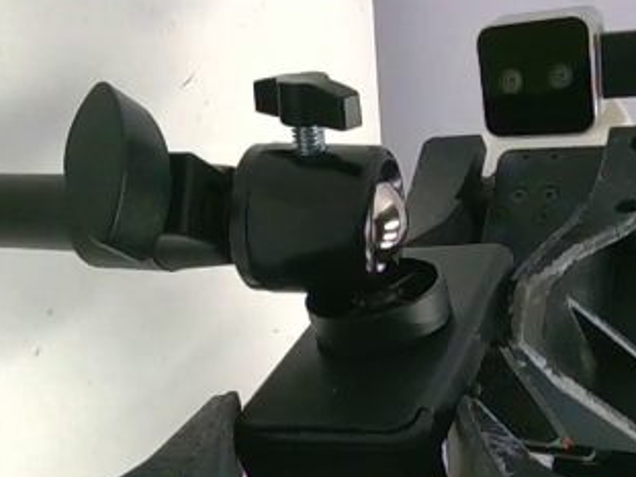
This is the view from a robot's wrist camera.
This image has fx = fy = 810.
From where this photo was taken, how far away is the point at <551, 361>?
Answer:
Roughly 7.3 inches.
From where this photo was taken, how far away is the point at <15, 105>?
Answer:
The camera is 12.1 inches from the point at <15, 105>.
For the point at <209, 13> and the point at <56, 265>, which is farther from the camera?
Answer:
My answer is the point at <209, 13>.
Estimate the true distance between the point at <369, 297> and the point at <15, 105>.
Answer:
Around 8.5 inches.
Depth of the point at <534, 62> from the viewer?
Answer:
Its depth is about 11.5 inches.
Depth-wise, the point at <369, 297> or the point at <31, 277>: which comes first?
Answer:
The closer one is the point at <369, 297>.
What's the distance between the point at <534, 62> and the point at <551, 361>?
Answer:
Estimated: 5.6 inches.
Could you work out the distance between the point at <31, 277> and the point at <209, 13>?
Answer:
It's about 7.1 inches.
